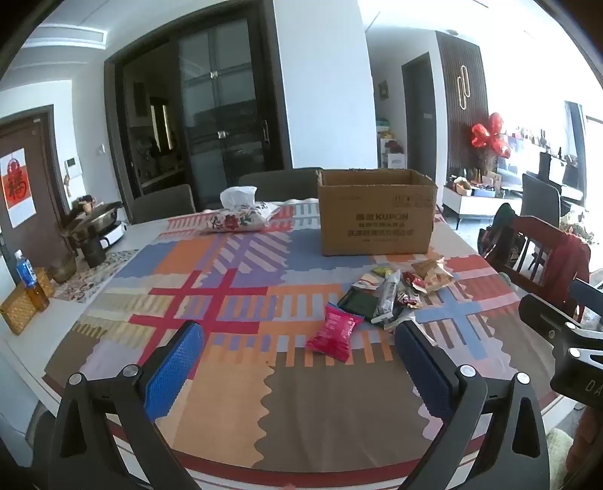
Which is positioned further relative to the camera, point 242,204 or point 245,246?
point 242,204

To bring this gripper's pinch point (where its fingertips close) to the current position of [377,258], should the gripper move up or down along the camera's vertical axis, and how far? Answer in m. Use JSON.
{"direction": "up", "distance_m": 0.031}

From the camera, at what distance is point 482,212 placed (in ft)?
6.37

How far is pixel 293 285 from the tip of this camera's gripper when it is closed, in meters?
0.28

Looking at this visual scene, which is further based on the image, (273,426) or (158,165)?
(158,165)

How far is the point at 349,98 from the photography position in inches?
49.65

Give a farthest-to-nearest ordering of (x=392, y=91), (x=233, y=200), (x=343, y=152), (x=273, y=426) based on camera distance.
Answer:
(x=392, y=91)
(x=343, y=152)
(x=233, y=200)
(x=273, y=426)

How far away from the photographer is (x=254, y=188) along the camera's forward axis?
0.65 metres

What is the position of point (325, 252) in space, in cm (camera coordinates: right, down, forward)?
(5.4, -0.8, 47.6)

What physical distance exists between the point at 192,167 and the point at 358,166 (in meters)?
1.28

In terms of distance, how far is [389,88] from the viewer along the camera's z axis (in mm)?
3102

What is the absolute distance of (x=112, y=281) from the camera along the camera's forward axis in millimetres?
485

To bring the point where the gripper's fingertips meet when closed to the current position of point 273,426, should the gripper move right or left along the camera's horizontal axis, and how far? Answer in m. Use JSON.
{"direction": "left", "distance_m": 0.027}

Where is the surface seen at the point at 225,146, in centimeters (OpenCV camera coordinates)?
(-55.4, -83.1, 154.7)

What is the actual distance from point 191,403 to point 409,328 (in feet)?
0.87

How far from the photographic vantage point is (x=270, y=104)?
1370 mm

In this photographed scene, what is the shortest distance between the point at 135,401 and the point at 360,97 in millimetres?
1707

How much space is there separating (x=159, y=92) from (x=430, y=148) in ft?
13.62

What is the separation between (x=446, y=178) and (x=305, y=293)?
2.67 meters

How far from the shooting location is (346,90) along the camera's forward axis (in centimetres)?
123.2

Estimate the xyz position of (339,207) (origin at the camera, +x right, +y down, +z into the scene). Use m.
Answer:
(0.076, -0.090, 0.418)

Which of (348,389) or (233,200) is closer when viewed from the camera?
(348,389)

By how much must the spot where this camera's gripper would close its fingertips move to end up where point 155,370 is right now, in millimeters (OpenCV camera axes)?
(-50, 6, -67)

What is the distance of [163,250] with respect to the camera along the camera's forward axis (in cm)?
60.7

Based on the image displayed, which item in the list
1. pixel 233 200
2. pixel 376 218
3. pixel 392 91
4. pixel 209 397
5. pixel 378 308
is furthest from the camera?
pixel 392 91

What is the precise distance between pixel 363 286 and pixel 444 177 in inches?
103.91

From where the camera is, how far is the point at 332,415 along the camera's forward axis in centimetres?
20.3
